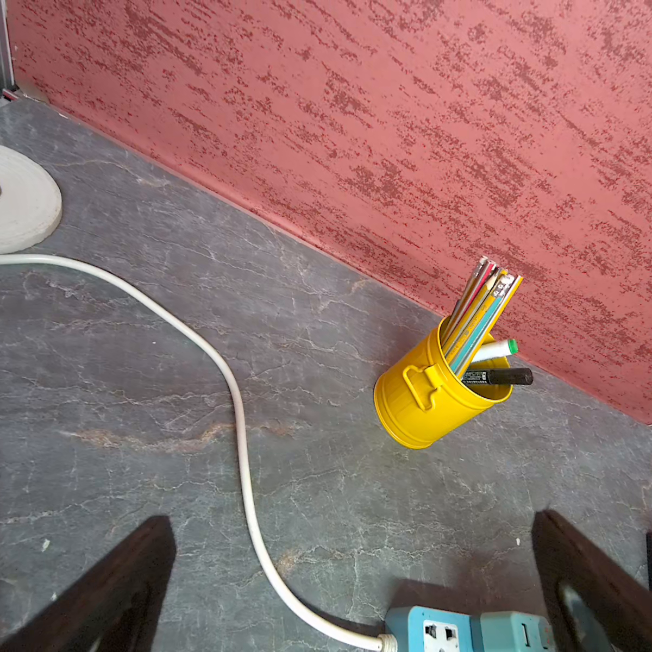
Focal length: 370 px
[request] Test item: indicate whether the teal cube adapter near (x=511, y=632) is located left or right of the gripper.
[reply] right
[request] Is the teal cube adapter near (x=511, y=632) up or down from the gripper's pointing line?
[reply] down
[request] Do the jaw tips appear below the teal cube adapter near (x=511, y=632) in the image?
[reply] no
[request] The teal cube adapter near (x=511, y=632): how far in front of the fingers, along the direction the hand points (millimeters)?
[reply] 79 millimetres
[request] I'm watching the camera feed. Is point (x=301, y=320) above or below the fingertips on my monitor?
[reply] above
